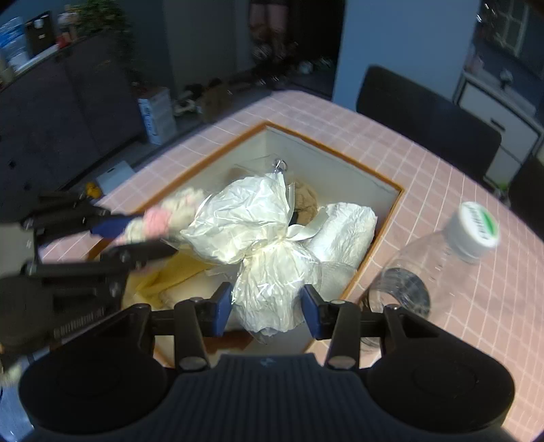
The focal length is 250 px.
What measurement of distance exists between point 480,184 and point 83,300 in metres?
0.77

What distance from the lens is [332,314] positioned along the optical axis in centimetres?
9.8

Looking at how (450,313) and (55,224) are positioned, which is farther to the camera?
(450,313)

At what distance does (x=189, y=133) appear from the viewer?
5.726 feet

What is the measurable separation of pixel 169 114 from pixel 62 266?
72.66 inches

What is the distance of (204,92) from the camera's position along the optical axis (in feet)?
5.52

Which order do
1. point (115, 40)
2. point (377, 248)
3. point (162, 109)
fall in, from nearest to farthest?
point (377, 248), point (115, 40), point (162, 109)

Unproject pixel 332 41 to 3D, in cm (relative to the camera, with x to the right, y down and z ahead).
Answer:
(80.4, -242.2, 256.2)

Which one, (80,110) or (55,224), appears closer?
(55,224)

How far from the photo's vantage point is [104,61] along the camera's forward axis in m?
1.07

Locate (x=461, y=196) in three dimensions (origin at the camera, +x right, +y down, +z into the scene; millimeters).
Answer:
(414, -70, 434)

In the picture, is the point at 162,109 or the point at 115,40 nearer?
the point at 115,40

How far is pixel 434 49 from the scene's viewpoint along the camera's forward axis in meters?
1.09

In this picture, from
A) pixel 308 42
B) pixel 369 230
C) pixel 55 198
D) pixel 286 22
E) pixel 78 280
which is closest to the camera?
pixel 78 280

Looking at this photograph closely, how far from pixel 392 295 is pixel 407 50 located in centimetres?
184.7

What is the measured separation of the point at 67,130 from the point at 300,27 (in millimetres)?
2452

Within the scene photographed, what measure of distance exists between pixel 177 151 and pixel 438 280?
494 millimetres

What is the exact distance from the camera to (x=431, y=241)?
0.15 m

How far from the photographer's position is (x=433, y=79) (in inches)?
48.94

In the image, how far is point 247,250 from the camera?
14.0 centimetres

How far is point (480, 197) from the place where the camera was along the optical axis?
1.432ft

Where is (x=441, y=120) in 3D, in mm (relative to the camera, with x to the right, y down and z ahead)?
(443, -279, 503)

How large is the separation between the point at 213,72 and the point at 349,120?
6.941ft
